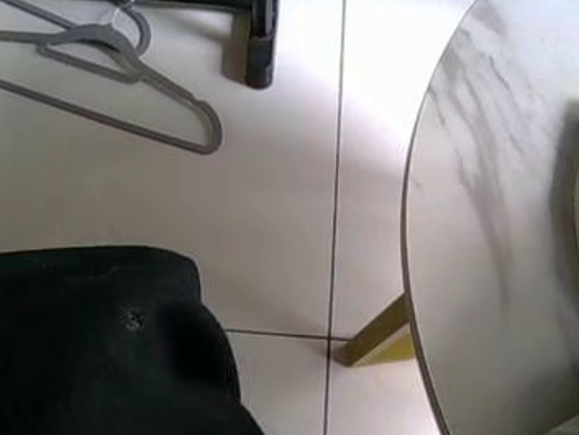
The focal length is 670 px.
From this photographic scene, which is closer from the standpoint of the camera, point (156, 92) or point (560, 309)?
point (560, 309)

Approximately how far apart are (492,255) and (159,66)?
638 mm

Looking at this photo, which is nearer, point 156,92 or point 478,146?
point 478,146

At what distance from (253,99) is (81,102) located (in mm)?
212

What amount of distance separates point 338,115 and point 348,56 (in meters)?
0.091

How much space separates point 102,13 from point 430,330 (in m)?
0.721

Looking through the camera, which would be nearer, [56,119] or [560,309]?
[560,309]

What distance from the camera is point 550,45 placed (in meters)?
0.367

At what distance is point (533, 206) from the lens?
32.7 cm

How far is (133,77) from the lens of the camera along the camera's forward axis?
33.27 inches

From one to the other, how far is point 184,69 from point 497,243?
62.4 centimetres

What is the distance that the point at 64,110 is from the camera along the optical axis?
0.822 m

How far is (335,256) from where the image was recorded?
2.556 ft

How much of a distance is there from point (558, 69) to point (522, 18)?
36mm

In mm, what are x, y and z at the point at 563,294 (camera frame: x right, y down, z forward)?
(131, 37, 309)

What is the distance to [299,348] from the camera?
2.433 feet

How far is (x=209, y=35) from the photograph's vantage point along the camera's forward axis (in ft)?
2.888

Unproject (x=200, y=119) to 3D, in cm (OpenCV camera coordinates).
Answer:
(-11.1, -12.2, 83.6)

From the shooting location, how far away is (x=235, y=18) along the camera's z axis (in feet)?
2.923

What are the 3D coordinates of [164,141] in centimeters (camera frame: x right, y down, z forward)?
(-15.3, -9.1, 81.9)

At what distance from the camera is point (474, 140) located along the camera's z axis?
0.337 m
